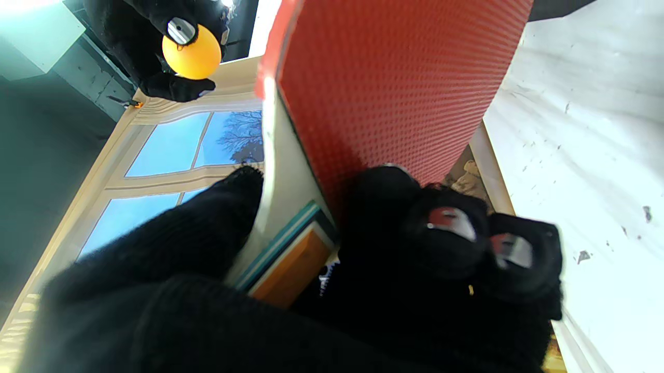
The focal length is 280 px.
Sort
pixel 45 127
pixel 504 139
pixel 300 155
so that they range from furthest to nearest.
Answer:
pixel 45 127
pixel 504 139
pixel 300 155

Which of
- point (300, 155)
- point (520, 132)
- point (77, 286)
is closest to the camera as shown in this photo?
point (77, 286)

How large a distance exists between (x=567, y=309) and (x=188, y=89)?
45.7cm

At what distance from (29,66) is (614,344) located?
2.661m

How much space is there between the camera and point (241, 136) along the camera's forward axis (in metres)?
0.774

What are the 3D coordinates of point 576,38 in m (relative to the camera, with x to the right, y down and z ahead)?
(0.238, -0.146, 0.269)

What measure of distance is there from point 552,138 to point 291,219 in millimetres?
372

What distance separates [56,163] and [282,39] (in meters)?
3.159

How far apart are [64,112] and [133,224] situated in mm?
2461

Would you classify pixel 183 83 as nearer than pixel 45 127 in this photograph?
Yes

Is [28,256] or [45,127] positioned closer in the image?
[28,256]

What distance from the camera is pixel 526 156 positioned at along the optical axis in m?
0.388

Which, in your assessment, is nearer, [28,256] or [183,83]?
[183,83]

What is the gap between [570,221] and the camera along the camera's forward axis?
306mm

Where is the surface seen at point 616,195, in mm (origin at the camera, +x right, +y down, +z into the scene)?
(247, 5, 241)

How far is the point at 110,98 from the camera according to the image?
2415 millimetres

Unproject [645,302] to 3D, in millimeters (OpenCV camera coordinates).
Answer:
(251, 90, 220)

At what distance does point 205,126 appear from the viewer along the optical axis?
82.9 cm

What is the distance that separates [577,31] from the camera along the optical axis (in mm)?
266

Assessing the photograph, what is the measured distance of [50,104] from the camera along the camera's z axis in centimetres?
218.6

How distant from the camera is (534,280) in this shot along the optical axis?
0.069 m

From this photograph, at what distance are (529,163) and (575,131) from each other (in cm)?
10.0

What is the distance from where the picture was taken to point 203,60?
0.671 ft
